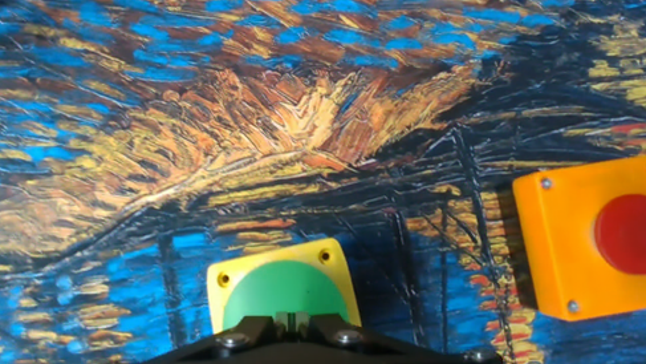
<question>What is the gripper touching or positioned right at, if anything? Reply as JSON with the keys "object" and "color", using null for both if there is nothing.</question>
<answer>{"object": "button", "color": "green"}</answer>
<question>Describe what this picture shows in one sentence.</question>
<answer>A black gripper is at a green button on a yellow base, with a red button on an orange box to the right, all against a surface covered in thick blue, orange, yellow and black brushstrokes.</answer>
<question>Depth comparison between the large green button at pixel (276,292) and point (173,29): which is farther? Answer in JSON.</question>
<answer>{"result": "point (173,29)"}</answer>
